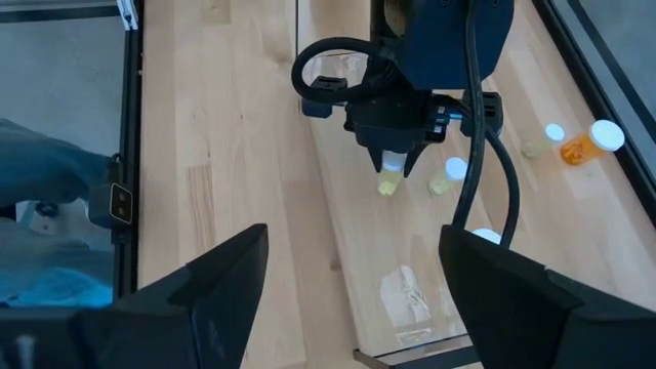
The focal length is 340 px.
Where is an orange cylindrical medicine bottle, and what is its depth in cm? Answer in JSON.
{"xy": [602, 139], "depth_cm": 45.6}
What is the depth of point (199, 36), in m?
0.553
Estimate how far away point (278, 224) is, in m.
0.448
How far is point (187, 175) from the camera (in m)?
0.464
